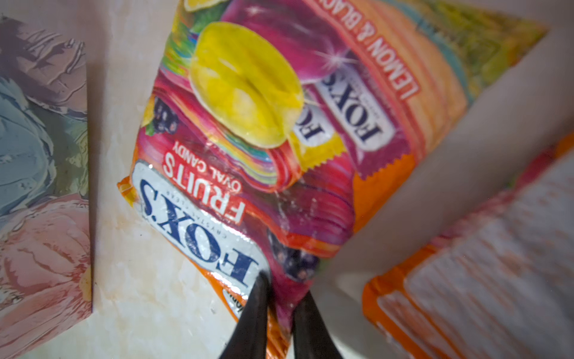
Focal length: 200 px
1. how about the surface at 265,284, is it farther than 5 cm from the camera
yes
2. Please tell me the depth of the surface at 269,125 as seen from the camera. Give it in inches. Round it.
approximately 3 in
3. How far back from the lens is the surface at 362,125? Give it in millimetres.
approximately 65 mm
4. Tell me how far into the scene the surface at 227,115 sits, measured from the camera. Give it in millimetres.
approximately 80 mm
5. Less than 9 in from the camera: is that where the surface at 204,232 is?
yes
